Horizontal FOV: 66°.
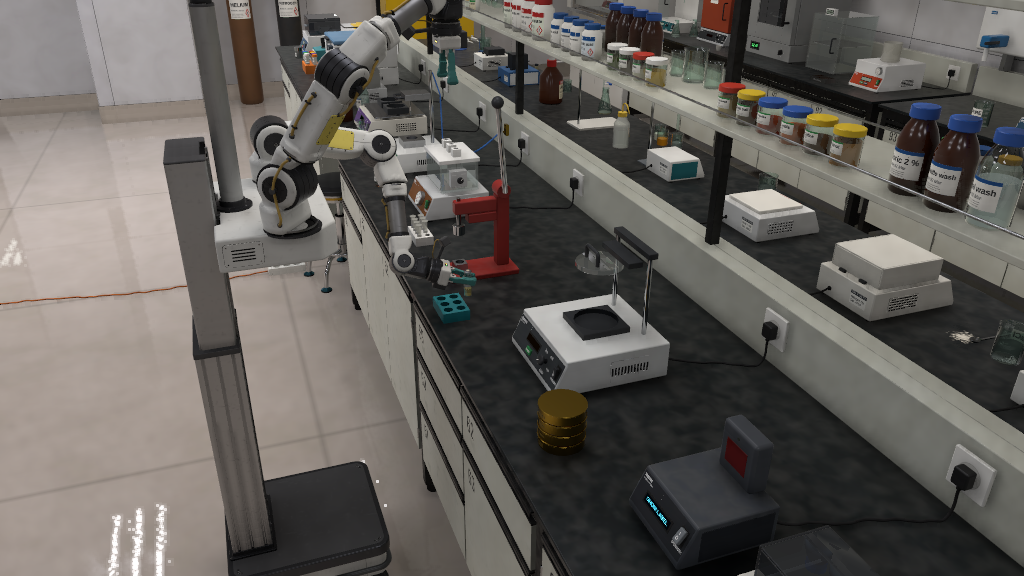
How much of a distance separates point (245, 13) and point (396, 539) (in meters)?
6.381

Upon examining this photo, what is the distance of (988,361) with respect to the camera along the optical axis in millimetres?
1999

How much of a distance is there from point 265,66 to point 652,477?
298.65 inches

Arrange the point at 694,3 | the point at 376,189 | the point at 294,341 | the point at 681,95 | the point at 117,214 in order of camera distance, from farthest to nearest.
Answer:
the point at 694,3
the point at 117,214
the point at 294,341
the point at 376,189
the point at 681,95

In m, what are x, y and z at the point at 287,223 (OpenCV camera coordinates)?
(-0.491, -0.141, 1.724)

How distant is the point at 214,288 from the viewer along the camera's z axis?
6.102ft

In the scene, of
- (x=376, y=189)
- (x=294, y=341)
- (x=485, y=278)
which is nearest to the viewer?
(x=485, y=278)

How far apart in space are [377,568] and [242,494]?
1.462ft

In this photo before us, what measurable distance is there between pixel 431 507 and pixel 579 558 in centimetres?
142.0

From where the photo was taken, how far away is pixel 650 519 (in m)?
1.439

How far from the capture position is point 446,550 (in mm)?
2553

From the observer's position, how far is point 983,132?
3945 millimetres

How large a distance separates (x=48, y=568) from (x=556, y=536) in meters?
1.897

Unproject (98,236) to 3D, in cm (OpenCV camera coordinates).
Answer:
(-254.5, -31.7, 485.6)

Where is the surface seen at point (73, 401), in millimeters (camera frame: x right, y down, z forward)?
(-1826, 473, 3285)

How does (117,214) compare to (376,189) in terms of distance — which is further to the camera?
(117,214)

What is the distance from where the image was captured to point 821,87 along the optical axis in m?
4.875

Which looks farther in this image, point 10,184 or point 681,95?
point 10,184

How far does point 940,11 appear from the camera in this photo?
4.866 metres

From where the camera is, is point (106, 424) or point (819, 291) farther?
point (106, 424)

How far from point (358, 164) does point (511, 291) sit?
54.39 inches

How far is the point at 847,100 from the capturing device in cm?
472.7

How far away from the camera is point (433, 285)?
7.052 ft
